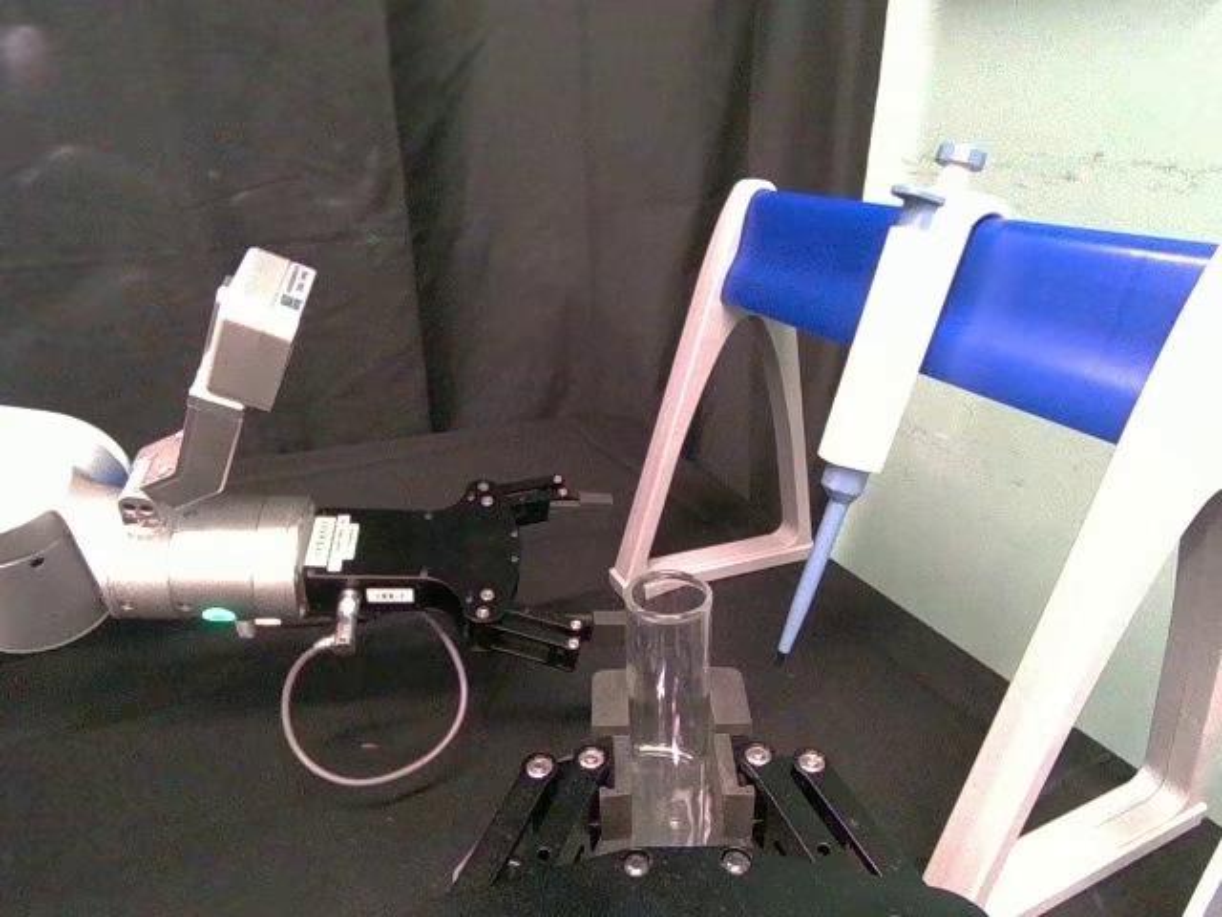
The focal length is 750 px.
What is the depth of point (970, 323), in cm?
30.6
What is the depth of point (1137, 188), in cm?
60.3
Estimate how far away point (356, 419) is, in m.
0.752
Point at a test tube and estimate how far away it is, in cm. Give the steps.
Location: (669, 698)
Edge pixels: (628, 711), (710, 708)
Size in the image = √((710 - 628)² + (711 - 708)²) = 82 px
True size ≈ 1.6 cm
Distance from the camera = focal length × true size / size in the image = 750 × 1.6 / 82 = 14.6 cm
